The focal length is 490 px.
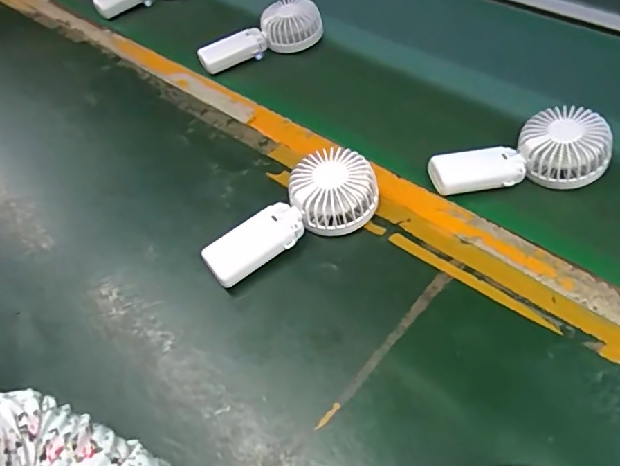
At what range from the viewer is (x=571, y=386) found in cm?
37.3

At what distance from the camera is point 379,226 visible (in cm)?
48.5

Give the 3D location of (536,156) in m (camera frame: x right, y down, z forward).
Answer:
(0.232, -0.078, 0.492)

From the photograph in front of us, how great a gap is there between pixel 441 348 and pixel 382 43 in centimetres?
49.9

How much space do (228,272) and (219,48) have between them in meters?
0.38

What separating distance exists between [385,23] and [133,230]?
484 millimetres

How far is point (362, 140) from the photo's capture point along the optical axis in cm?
70.6

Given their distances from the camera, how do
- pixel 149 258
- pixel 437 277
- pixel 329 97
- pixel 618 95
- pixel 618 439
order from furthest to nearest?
pixel 329 97 > pixel 618 95 > pixel 149 258 > pixel 437 277 > pixel 618 439

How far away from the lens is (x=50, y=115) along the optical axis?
648 millimetres

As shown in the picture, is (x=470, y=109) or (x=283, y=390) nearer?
(x=283, y=390)

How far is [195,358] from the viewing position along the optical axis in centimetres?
41.9

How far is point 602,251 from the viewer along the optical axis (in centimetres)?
47.3

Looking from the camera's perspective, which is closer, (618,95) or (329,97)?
(618,95)

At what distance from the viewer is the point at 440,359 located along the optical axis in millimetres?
395

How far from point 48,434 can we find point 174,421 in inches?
3.73

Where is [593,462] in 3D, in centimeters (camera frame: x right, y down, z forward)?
(19.8, 16.0, 33.8)

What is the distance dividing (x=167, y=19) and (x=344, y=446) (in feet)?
2.52

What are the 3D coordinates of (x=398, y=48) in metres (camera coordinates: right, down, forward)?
(0.132, -0.273, 0.716)

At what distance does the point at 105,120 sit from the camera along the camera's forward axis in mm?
628

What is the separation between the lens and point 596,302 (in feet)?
1.36

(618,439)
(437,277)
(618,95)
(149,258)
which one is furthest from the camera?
(618,95)

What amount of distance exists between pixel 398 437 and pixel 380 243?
18.1 centimetres

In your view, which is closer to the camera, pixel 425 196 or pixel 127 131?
pixel 425 196
